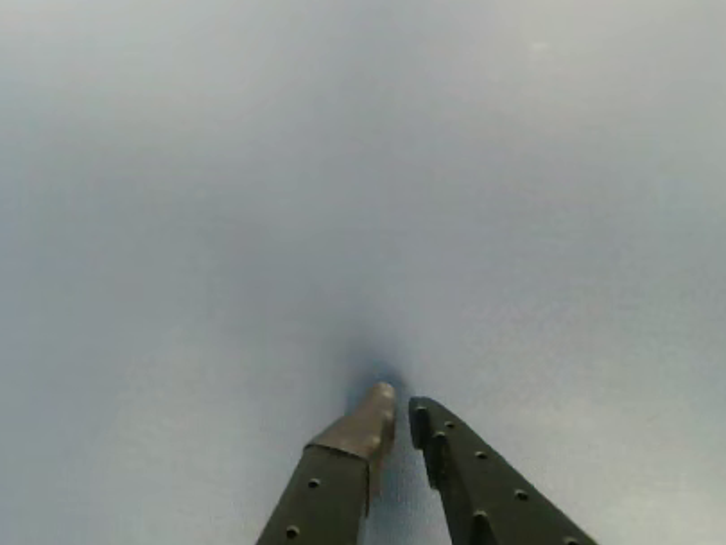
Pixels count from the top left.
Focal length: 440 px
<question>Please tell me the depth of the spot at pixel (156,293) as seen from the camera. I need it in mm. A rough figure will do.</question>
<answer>116 mm.</answer>
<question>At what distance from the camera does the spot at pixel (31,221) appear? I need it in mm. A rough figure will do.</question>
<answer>114 mm.</answer>
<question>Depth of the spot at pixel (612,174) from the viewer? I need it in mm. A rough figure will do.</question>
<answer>120 mm.</answer>
